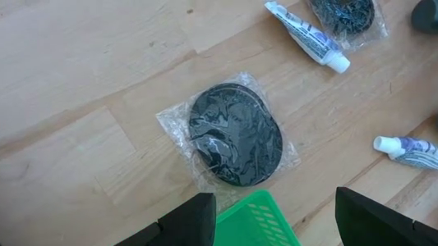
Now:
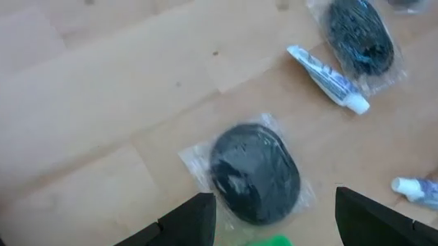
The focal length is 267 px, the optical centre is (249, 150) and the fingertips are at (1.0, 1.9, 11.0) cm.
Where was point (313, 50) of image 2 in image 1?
[291, 7]
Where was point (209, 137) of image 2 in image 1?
[187, 98]
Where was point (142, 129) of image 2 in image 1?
[115, 90]
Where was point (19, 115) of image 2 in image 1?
out of view
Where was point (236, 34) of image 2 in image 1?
out of view
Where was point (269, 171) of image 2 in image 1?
[251, 132]
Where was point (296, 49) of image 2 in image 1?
[274, 5]
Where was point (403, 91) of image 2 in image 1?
[383, 49]
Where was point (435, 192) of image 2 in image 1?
[415, 149]
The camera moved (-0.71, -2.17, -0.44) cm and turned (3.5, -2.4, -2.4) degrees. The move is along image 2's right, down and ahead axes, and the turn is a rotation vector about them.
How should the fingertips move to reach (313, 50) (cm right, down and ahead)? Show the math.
Match in image 1: (291, 7)
Lens distortion: small
Without the rotation = (291, 7) rotated by (-3.5, 2.4, 2.4) degrees = (307, 28)
Shift in y = 28 - 50 = -22 px
Pixels from centre = 28 - 150 = -122 px
Depth = (focal length * move down - pixels from centre * move ahead) / shift = (267 * (-2.17) - (-122) * (-0.44)) / (-22) = (-579.39 - 53.68) / (-22) = -633.07 / (-22) = 28.8 cm
Right of the camera = (x - centre x) * depth / focal length = (313 - 249) * 28.8 / 267 = 6.9 cm
Down from the camera = (y - centre y) * depth / focal length = (50 - 150) * 28.8 / 267 = -10.8 cm
From the fingertips = (right, down, depth) - fingertips = (6.9, -10.8, 28.8) - (1.0, 1.9, 11.0) = (5.9, -12.7, 17.8) cm
Is that point where the fingertips would close? no
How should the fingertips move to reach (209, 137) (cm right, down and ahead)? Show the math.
Match in image 1: (187, 98)
Lens distortion: small
Without the rotation = (187, 98) rotated by (-3.5, 2.4, 2.4) degrees = (201, 113)
Shift in y = 113 - 137 = -24 px
Pixels from centre = 113 - 150 = -37 px
Depth = (focal length * move down - pixels from centre * move ahead) / shift = (267 * (-2.17) - (-37) * (-0.44)) / (-24) = (-579.39 - 16.28) / (-24) = -595.67 / (-24) = 24.8 cm
Right of the camera = (x - centre x) * depth / focal length = (209 - 249) * 24.8 / 267 = -3.7 cm
Down from the camera = (y - centre y) * depth / focal length = (137 - 150) * 24.8 / 267 = -1.2 cm
From the fingertips = (right, down, depth) - fingertips = (-3.7, -1.2, 24.8) - (1.0, 1.9, 11.0) = (-4.7, -3.1, 13.8) cm
Is that point where the fingertips would close? no
